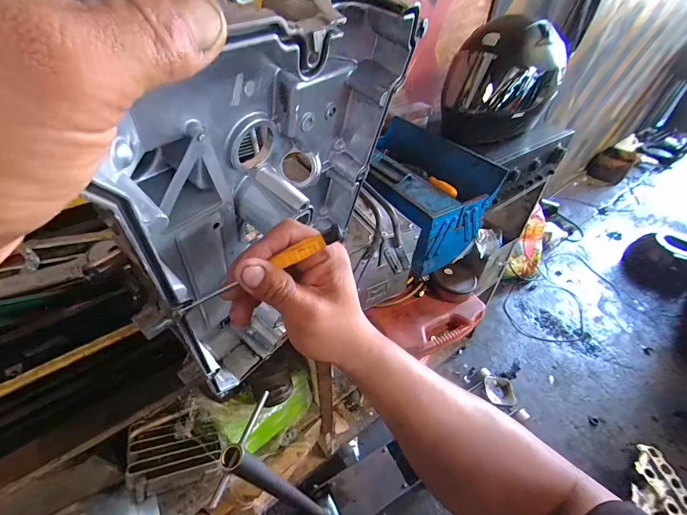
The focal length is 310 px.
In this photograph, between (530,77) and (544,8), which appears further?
(544,8)

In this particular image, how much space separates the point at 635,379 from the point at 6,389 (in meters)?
2.152

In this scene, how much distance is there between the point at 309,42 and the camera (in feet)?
0.523

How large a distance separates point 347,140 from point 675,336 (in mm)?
2278

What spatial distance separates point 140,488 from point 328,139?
820mm

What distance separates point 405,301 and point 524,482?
83.0 cm

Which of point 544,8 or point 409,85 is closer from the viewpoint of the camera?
point 409,85

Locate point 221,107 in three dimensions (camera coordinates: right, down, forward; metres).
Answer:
(-0.085, -0.104, 0.219)

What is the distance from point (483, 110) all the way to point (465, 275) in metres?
0.543

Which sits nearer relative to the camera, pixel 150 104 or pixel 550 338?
pixel 150 104

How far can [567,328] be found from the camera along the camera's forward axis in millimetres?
1678

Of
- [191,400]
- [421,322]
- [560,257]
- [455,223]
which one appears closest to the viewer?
[455,223]

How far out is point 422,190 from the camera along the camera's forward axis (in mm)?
625

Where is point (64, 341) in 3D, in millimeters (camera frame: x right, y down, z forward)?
(-349, 106, 395)

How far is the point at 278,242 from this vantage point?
0.740 ft

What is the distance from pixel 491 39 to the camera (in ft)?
2.448

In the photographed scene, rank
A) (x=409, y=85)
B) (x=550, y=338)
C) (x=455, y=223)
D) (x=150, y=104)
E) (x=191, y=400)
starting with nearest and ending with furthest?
(x=150, y=104), (x=455, y=223), (x=191, y=400), (x=409, y=85), (x=550, y=338)

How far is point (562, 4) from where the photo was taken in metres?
1.337

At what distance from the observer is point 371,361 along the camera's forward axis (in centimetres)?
25.3

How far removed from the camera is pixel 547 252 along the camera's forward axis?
2.104 meters

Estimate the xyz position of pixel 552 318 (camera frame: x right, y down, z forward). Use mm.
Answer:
(1150, 337, 1734)

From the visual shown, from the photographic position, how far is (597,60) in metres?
1.942

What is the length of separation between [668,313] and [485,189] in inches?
74.54
